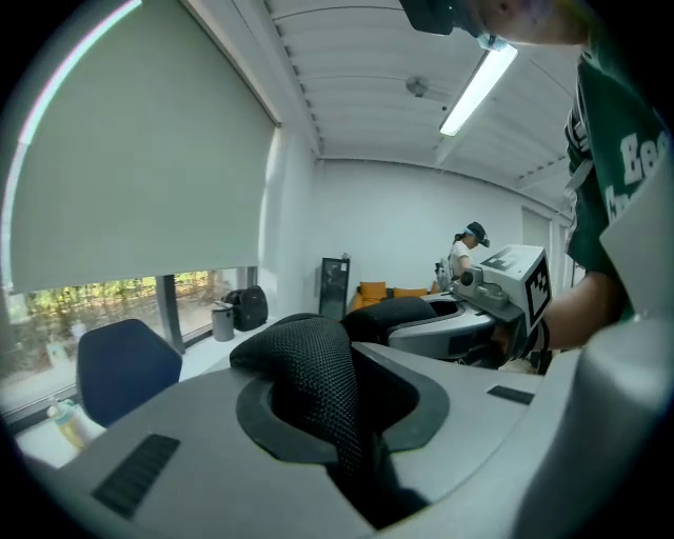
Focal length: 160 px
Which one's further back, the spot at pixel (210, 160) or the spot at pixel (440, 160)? The spot at pixel (440, 160)
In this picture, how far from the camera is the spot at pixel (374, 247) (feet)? Around 9.3 ft
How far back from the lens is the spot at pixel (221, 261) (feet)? Around 3.8 ft
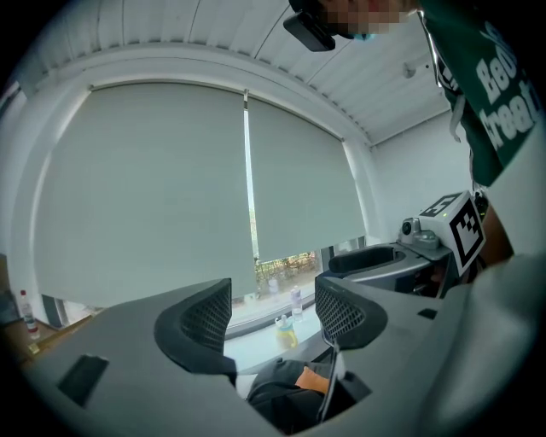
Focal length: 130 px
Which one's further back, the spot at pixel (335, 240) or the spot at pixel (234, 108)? The spot at pixel (335, 240)
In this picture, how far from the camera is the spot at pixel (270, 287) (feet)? Around 3.7 ft
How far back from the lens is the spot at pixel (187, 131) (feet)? Around 2.6 ft
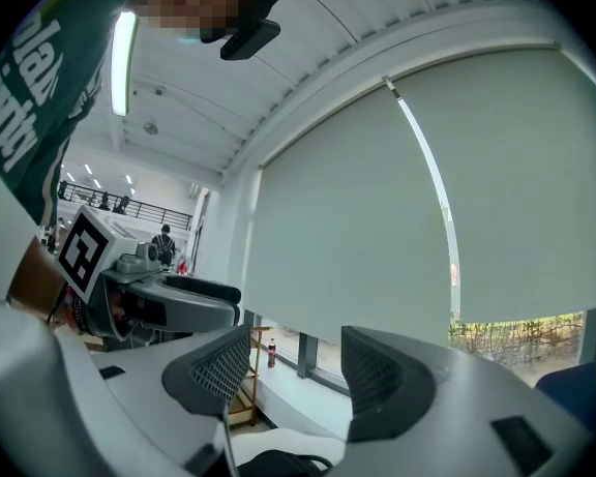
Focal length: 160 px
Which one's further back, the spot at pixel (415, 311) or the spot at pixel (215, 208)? The spot at pixel (215, 208)
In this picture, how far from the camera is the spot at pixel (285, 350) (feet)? Around 4.3 ft
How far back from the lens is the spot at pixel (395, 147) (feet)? Around 2.7 ft
